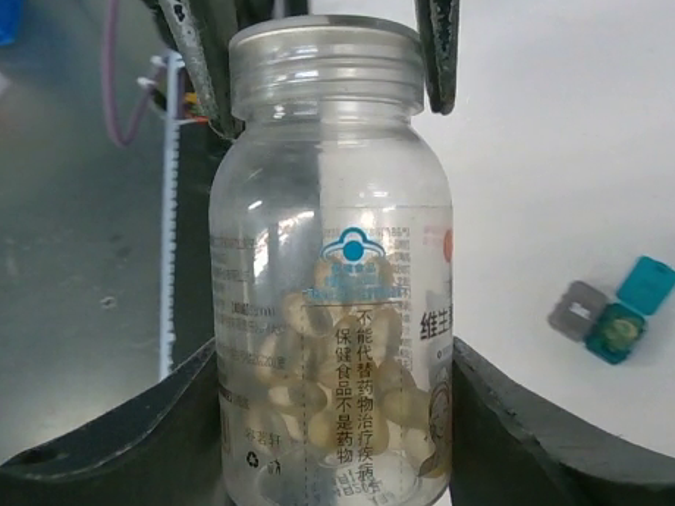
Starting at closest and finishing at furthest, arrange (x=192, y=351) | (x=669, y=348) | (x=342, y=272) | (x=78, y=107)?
1. (x=342, y=272)
2. (x=669, y=348)
3. (x=192, y=351)
4. (x=78, y=107)

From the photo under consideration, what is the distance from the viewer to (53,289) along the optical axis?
575 mm

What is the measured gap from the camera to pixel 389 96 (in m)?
0.11

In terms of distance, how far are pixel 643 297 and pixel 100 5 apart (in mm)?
661

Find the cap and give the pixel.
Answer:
[326, 52]

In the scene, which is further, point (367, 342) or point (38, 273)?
point (38, 273)

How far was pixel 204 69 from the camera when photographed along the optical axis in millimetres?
116

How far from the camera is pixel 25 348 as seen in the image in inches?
22.13

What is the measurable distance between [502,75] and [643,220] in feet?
0.57

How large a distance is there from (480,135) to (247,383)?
433mm

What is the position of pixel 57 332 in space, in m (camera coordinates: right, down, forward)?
(-0.273, 0.077, 0.557)

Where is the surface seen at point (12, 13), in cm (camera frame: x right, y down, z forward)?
(-39.9, -29.4, 71.9)

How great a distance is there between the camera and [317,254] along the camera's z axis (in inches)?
3.96

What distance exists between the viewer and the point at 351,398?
10.2 centimetres

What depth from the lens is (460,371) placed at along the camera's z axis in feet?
0.39

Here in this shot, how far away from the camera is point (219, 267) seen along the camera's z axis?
0.11 meters

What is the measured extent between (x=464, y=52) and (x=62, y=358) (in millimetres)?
473

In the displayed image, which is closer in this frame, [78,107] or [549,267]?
[549,267]
